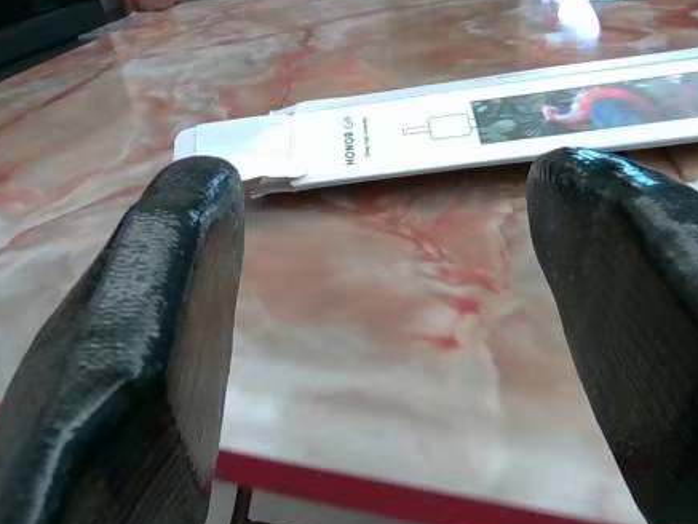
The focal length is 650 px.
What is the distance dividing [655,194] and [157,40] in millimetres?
785

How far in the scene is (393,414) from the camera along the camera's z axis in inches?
8.32

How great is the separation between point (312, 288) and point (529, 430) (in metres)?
0.107

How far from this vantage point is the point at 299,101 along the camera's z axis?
50.2 cm

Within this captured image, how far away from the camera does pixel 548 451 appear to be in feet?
0.632

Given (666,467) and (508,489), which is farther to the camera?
(508,489)

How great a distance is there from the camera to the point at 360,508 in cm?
19.8

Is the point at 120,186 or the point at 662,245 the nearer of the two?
the point at 662,245

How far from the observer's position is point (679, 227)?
68 millimetres

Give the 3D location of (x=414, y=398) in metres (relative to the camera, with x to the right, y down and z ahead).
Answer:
(0.021, 0.045, 0.216)

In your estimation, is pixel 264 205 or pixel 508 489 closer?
pixel 508 489

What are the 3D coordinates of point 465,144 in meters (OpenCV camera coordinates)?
(0.057, -0.058, 0.322)

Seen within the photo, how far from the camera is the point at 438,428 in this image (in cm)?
20.5

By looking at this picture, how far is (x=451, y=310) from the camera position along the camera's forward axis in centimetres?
25.2

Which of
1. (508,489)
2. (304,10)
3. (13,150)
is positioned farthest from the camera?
(304,10)

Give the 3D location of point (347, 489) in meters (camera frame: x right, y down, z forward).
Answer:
(-0.001, 0.068, 0.197)

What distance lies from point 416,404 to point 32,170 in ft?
1.134

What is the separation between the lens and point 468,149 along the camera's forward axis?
0.319 m

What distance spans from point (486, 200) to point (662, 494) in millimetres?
257

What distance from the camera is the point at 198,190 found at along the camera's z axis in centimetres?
7.8

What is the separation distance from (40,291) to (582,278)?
26.8cm

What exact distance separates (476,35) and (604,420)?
0.573 metres

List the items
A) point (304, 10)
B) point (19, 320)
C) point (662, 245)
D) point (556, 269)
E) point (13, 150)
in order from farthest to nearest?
point (304, 10)
point (13, 150)
point (19, 320)
point (556, 269)
point (662, 245)
